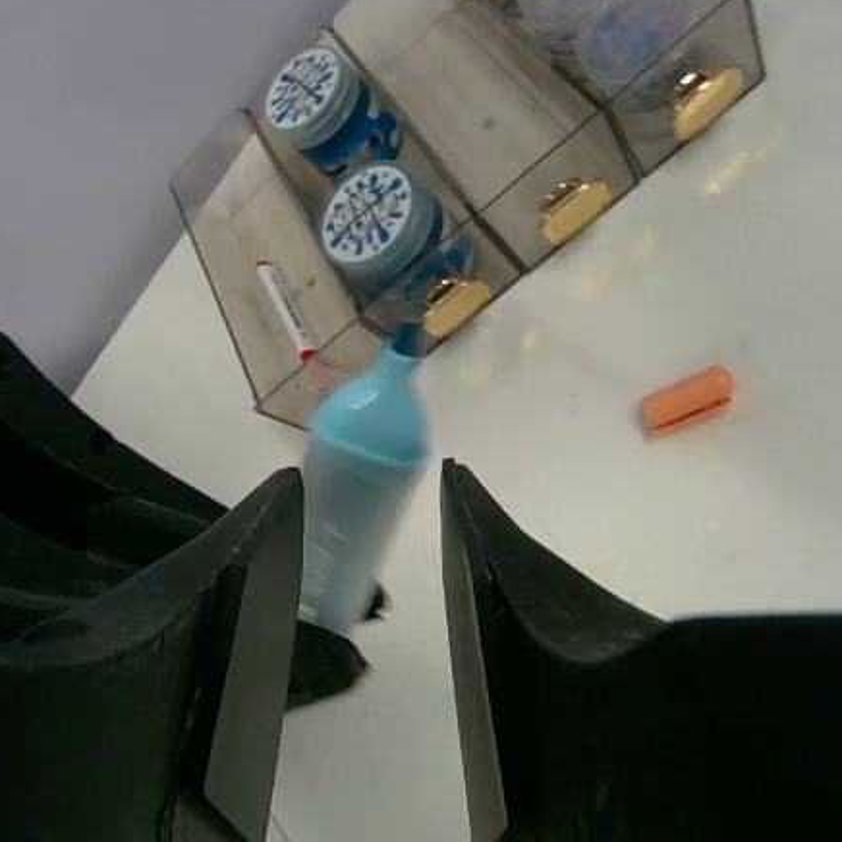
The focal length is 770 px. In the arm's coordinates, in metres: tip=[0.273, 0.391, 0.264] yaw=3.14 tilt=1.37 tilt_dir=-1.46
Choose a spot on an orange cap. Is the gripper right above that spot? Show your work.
Orange cap: pixel (688, 398)
Where the gripper would land: (373, 482)
Offset right in the picture ≈ 0.030 m
Offset up in the picture ≈ 0.097 m
Picture right, in the arm's axes = (cos(yaw), sin(yaw)) = (cos(3.14), sin(3.14)) = (-1.000, 0.002)
Picture up, in the arm's axes = (-sin(yaw), cos(yaw)) = (-0.002, -1.000)
Move = offset right × picture right + offset up × picture up = 0.030 × (-1.000, 0.002) + 0.097 × (-0.002, -1.000) = (-0.030, -0.097) m
Target = tip + move = (0.273, 0.391) + (-0.030, -0.097) = (0.243, 0.294) m
Length of the move = √((-0.030)² + (-0.097)²) = 0.102 m
Lined up (within 0.02 m)? 0.102 ≥ 0.02, so no
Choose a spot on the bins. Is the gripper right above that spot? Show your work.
Bins: pixel (485, 99)
Where the gripper would land: (373, 482)
Offset right in the picture ≈ -0.056 m, ignoring height (the point only appears right of the landing spot because of the viewpoint)
Offset up in the picture ≈ 0.334 m
Picture right, in the arm's axes = (cos(yaw), sin(yaw)) = (cos(3.14), sin(3.14)) = (-1.000, 0.002)
Picture up, in the arm's axes = (-sin(yaw), cos(yaw)) = (-0.002, -1.000)
Move = offset right × picture right + offset up × picture up = -0.056 × (-1.000, 0.002) + 0.334 × (-0.002, -1.000) = (0.055, -0.334) m
Target = tip + move = (0.273, 0.391) + (0.055, -0.334) = (0.328, 0.057) m
Length of the move = √(0.055² + (-0.334)²) = 0.338 m
Lined up (within 0.02 m)? 0.338 ≥ 0.02, so no
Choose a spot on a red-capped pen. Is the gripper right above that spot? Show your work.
Red-capped pen: pixel (284, 311)
Where the gripper would land: (373, 482)
Offset right in the picture ≈ -0.217 m
Offset up in the picture ≈ 0.230 m
Picture right, in the arm's axes = (cos(yaw), sin(yaw)) = (cos(3.14), sin(3.14)) = (-1.000, 0.002)
Picture up, in the arm's axes = (-sin(yaw), cos(yaw)) = (-0.002, -1.000)
Move = offset right × picture right + offset up × picture up = -0.217 × (-1.000, 0.002) + 0.230 × (-0.002, -1.000) = (0.217, -0.230) m
Target = tip + move = (0.273, 0.391) + (0.217, -0.230) = (0.490, 0.161) m
Length of the move = √(0.217² + (-0.230)²) = 0.316 m
Lined up (within 0.02 m)? 0.316 ≥ 0.02, so no
